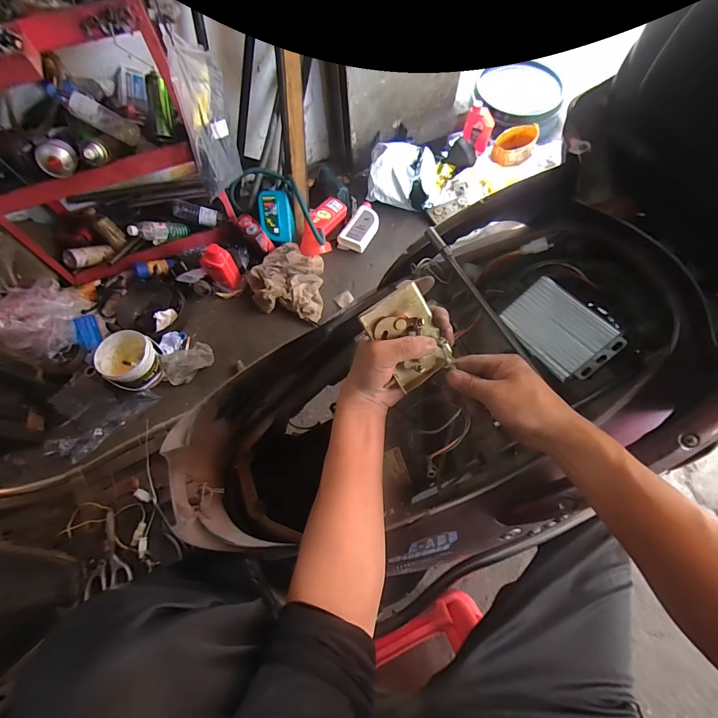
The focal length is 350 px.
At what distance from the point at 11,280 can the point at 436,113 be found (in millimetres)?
1686

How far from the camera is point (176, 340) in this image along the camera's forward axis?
1.21m

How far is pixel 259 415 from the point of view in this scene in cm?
64.9

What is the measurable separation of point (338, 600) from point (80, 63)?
1584 millimetres

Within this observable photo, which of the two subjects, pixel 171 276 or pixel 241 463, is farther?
pixel 171 276

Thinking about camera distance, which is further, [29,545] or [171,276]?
[171,276]

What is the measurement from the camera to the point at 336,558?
1.065 ft

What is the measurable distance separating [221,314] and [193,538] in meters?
1.01

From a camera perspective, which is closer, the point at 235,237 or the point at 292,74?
the point at 292,74

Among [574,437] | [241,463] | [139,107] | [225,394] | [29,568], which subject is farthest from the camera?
[139,107]

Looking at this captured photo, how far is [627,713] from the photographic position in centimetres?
41.2

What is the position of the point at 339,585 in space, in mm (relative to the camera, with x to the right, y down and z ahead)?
(-17, 202, 314)

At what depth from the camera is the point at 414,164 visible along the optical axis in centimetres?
149.9

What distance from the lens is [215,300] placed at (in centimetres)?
130.8

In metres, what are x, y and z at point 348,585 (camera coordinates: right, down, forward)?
(-0.009, 0.202, 0.315)

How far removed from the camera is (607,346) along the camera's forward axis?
408 mm

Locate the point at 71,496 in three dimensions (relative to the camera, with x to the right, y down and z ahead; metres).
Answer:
(-0.600, 0.286, 0.734)

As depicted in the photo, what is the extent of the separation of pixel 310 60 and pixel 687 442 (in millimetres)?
1585

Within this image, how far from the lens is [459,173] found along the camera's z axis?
1.57 metres

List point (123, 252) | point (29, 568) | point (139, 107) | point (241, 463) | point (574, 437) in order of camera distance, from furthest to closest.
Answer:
point (123, 252), point (139, 107), point (29, 568), point (241, 463), point (574, 437)

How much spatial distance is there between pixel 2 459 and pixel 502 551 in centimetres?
133.7

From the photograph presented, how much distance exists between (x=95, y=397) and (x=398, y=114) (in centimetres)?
157.9

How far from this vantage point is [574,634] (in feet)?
1.50
